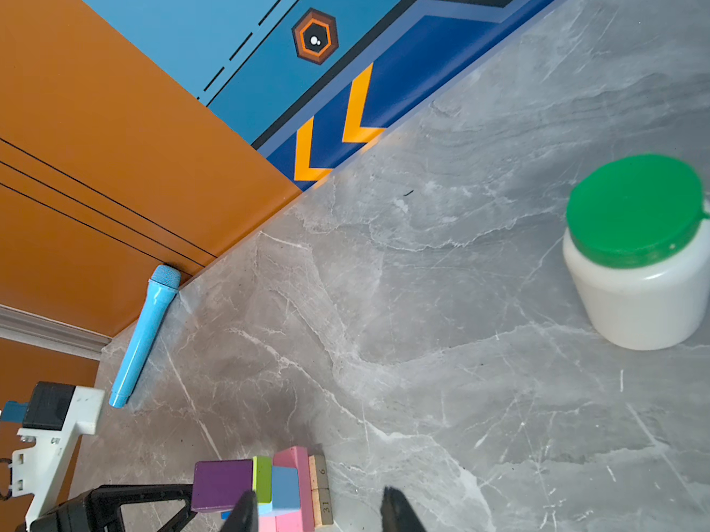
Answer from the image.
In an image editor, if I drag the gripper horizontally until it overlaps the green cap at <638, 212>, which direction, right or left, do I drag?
Right.
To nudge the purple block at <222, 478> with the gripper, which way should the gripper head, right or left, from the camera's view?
Left.
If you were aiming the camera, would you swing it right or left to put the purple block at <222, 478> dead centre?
Left.
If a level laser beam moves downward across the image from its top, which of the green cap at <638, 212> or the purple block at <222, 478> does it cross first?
The green cap.
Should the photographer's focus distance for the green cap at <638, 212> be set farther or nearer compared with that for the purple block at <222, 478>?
Nearer.
